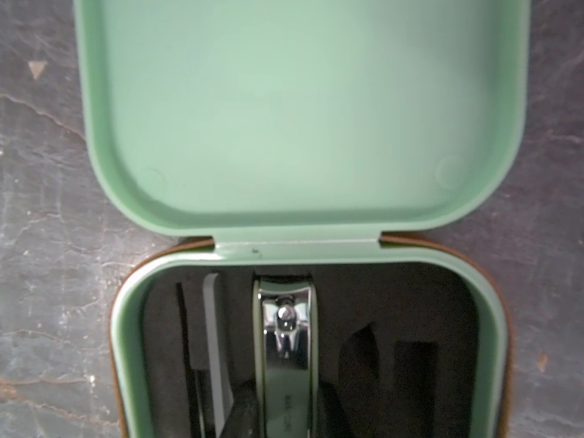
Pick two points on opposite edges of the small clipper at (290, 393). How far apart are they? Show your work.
True span ~ 1.8 cm
Edges: (257, 394), (317, 393)
Span in pixels = sqrt((317 - 257)**2 + (394 - 393)**2) = 60 px
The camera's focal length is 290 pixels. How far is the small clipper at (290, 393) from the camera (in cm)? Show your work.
Distance from the camera = focal length * true span / span in pixels = 290 * 1.8 / 60 = 8.7 cm
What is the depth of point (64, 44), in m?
0.08
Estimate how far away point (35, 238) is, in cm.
9.5
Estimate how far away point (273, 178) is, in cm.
8.3
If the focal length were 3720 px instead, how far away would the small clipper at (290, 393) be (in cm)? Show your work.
Distance from the camera = focal length * true span / span in pixels = 3720 * 1.8 / 60 = 111.6 cm
